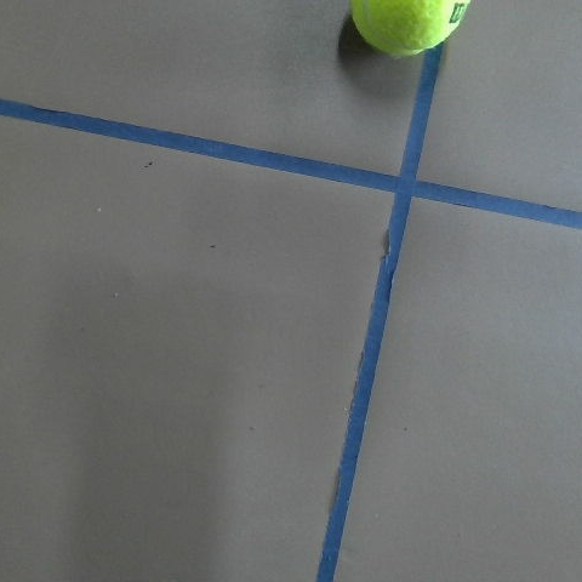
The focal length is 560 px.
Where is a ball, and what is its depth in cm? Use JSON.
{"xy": [399, 27], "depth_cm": 30.1}
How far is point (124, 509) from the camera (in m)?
0.347
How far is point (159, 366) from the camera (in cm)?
34.8
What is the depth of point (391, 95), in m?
0.348
